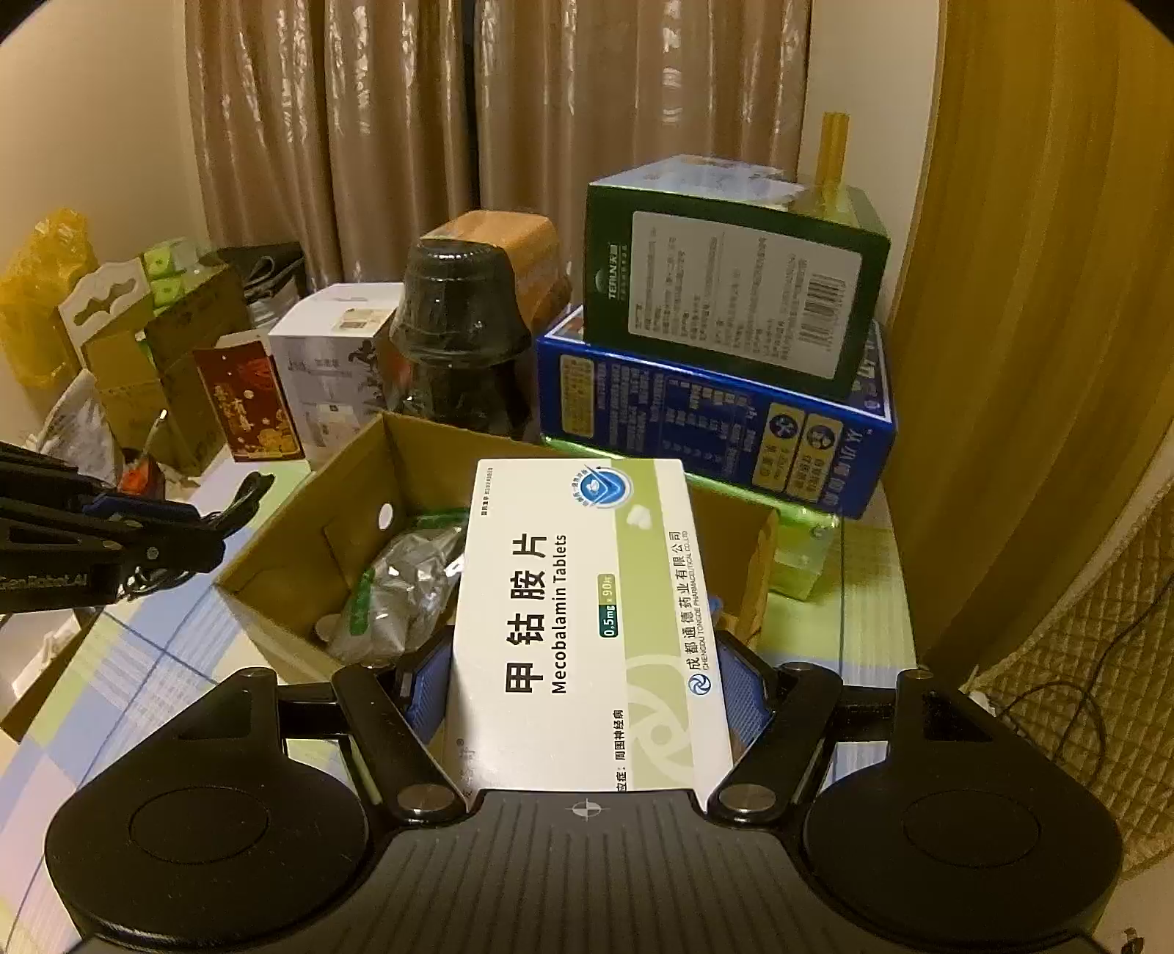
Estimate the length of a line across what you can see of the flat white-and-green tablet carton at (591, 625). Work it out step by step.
Actual size: about 6.2 cm
Edge pixels: (456, 625), (711, 625)
Size in the image = 711 - 456 = 255 px
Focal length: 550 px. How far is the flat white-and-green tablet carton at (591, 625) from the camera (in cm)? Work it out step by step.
Depth = focal length * actual size / size in the image = 550 * 6.2 / 255 = 13.4 cm
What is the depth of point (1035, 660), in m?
0.601
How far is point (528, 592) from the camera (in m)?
0.135
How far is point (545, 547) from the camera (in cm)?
14.5
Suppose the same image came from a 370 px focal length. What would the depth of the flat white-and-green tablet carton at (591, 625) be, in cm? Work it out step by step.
Depth = focal length * actual size / size in the image = 370 * 6.2 / 255 = 9.0 cm
